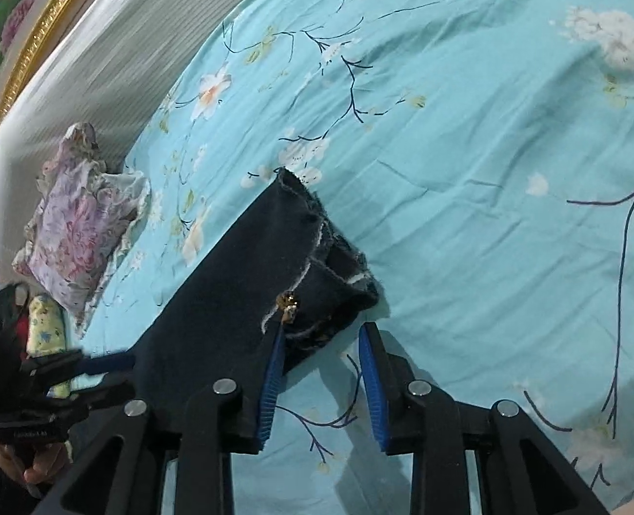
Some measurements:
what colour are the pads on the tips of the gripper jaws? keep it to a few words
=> dark blue
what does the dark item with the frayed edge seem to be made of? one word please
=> fabric
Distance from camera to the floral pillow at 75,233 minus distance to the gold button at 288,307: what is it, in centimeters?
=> 31.1
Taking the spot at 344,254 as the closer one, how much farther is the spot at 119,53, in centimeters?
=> 22.5
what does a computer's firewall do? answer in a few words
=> filters network traffic
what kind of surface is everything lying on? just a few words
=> a bed with a floral sheet
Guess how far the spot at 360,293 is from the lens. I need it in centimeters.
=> 13.8
